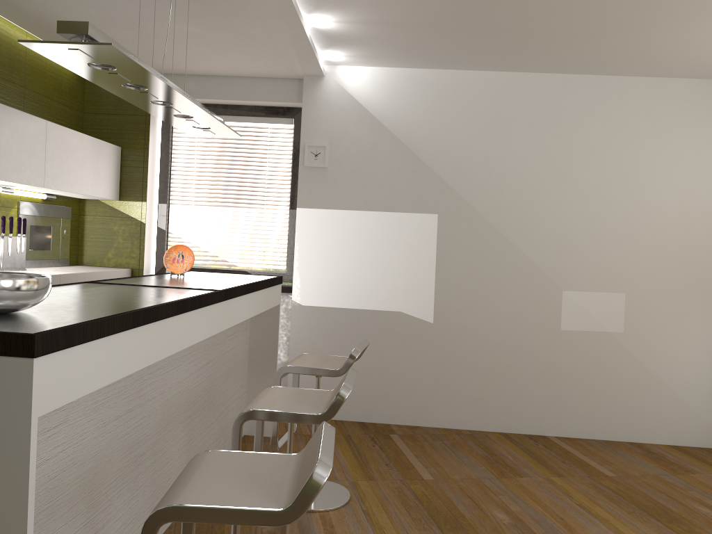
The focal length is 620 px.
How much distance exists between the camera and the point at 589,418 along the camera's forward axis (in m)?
4.70

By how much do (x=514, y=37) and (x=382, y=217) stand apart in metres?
1.58

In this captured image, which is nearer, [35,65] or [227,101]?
[35,65]

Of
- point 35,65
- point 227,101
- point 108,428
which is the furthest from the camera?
point 227,101

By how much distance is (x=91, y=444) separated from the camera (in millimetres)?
2105

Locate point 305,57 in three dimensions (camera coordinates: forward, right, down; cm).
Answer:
(430, -35, -146)

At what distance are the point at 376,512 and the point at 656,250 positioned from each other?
2.94 metres

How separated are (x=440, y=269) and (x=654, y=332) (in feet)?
5.49

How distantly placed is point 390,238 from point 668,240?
6.83ft

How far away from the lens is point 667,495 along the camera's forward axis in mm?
3653

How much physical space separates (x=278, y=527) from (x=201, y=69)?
3.40m

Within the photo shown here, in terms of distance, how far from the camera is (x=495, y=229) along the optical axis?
4.71 meters

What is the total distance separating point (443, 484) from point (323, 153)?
2555mm

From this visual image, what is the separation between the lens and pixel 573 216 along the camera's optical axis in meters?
4.67

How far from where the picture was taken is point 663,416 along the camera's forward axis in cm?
467

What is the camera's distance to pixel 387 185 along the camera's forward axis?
4.76m

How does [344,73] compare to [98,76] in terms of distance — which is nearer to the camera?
[98,76]

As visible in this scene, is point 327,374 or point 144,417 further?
point 327,374

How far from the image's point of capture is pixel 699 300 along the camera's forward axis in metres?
4.62

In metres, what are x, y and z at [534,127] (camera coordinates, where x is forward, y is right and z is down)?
(4.67, 1.35, -1.06)

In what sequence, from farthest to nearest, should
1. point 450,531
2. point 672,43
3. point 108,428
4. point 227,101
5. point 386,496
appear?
point 227,101 > point 672,43 > point 386,496 > point 450,531 > point 108,428

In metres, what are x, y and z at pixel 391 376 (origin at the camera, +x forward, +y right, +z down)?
(4.80, 0.27, 0.85)

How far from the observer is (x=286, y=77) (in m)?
4.86
